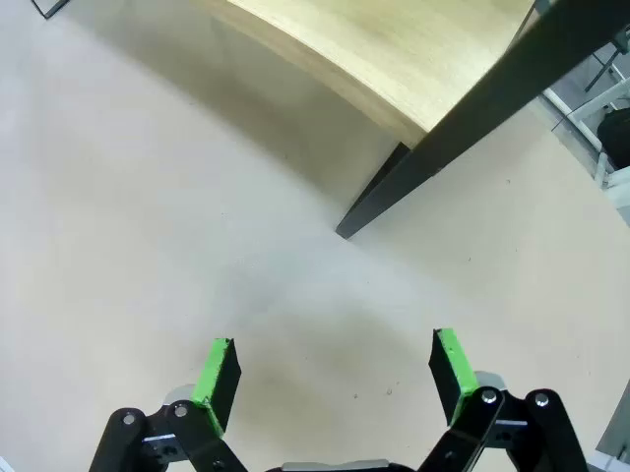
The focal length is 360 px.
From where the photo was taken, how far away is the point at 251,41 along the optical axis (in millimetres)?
277

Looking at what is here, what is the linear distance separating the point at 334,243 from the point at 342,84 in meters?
0.160

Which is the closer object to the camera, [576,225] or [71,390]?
[71,390]

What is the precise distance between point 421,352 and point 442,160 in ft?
0.625

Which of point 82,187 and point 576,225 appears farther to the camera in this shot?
point 576,225

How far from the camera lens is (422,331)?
0.260 meters

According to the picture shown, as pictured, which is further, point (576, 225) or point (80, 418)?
point (576, 225)

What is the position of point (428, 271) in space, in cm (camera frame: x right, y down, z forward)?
(8.9, 2.3, 26.6)

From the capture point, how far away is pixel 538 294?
0.276 meters

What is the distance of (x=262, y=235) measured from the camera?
256mm

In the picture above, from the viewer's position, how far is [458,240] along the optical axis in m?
0.273

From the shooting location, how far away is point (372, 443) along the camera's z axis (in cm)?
24.4

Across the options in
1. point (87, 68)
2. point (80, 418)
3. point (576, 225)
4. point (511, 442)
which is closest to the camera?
point (511, 442)

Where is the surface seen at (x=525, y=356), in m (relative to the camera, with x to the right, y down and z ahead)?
(0.189, 0.102, 0.267)

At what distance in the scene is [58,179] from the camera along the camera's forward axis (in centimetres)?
24.3

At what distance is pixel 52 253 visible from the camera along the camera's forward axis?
0.770 feet

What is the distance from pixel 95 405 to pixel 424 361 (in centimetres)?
26.6

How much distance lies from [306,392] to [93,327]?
6.80 inches

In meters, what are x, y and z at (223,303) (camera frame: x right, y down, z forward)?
(-0.066, 0.044, 0.247)

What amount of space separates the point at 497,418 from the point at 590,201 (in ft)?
1.120

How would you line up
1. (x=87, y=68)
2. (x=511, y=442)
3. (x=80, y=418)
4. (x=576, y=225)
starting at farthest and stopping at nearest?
(x=576, y=225) > (x=87, y=68) > (x=80, y=418) > (x=511, y=442)

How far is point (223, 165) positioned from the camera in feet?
0.852

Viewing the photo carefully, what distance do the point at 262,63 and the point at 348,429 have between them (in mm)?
307
